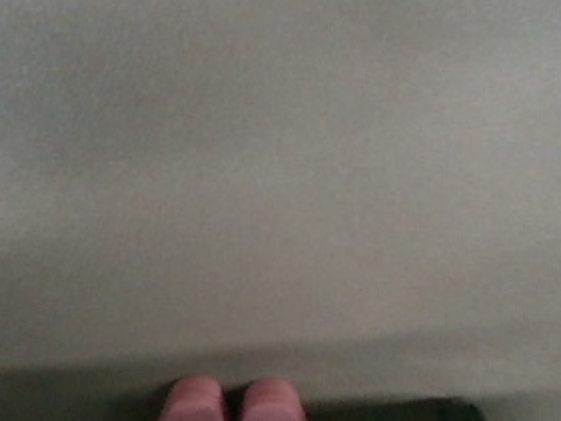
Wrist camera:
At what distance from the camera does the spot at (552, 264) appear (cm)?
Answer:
13.8 cm.
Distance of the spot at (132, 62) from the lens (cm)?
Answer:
12.6 cm.
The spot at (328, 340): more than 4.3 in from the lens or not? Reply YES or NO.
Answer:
YES.
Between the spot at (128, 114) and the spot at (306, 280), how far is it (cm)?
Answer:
4.3 cm.
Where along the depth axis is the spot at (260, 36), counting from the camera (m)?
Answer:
0.124 m.
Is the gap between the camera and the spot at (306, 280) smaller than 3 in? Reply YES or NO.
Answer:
NO.
